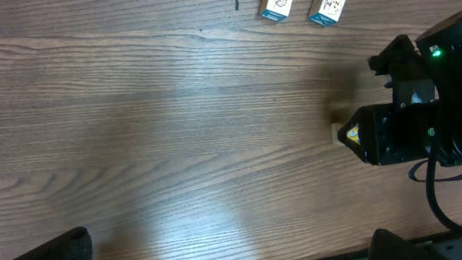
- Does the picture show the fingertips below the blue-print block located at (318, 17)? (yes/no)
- Yes.
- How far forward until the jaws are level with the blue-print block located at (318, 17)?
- 317 mm.
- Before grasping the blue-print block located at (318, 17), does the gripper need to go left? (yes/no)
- No.
